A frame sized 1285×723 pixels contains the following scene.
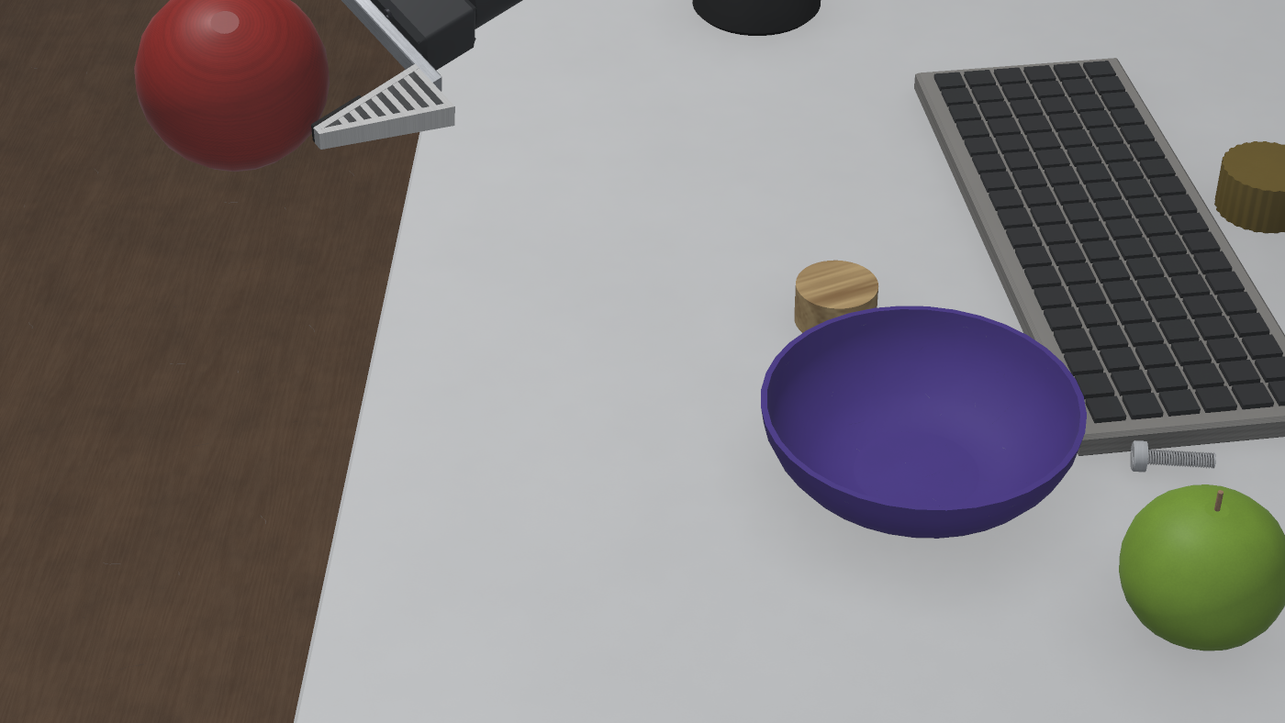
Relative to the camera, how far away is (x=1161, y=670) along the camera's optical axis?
94.9 centimetres

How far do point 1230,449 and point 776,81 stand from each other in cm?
41.7

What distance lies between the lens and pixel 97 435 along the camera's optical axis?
7.013ft

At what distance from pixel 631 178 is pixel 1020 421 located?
31.4 centimetres

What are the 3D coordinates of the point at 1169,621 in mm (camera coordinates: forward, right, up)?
(929, 229, -113)

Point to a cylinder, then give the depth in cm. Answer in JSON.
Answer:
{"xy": [832, 292], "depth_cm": 113.6}

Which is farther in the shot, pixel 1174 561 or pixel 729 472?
pixel 729 472

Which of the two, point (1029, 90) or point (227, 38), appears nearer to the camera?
point (227, 38)

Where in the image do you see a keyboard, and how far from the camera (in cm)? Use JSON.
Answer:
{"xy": [1111, 253], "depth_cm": 117.2}

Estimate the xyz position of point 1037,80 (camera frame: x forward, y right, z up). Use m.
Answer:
(1.319, 0.243, 0.173)

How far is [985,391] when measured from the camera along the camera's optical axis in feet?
3.536

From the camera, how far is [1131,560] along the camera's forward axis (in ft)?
3.083

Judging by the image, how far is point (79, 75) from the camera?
2696mm

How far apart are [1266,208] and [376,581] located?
1.810 feet

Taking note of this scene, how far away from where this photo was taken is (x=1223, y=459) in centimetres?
106.1

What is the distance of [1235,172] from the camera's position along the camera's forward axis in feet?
3.980

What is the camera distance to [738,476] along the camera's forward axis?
105.5 centimetres

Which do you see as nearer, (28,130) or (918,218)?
(918,218)

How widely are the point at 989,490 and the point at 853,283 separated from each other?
15.7 cm
